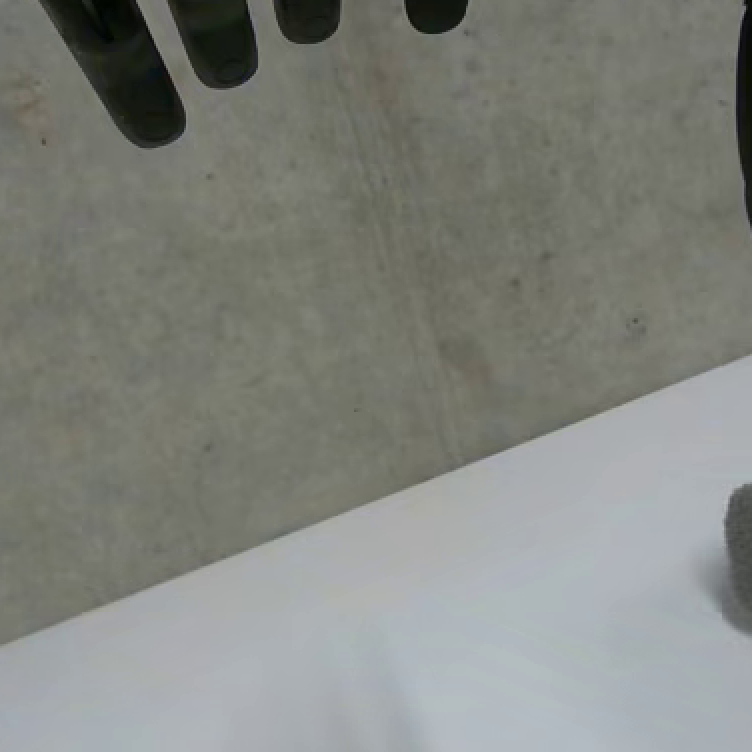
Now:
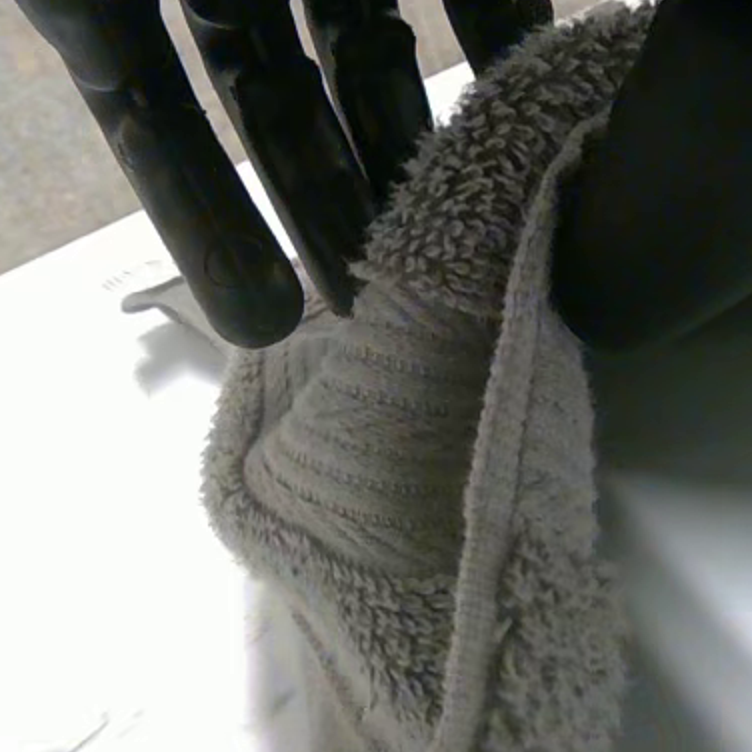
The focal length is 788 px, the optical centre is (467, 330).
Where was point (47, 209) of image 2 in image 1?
[46, 587]
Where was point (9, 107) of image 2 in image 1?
[32, 490]
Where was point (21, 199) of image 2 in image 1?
[22, 576]
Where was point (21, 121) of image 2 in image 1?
[40, 503]
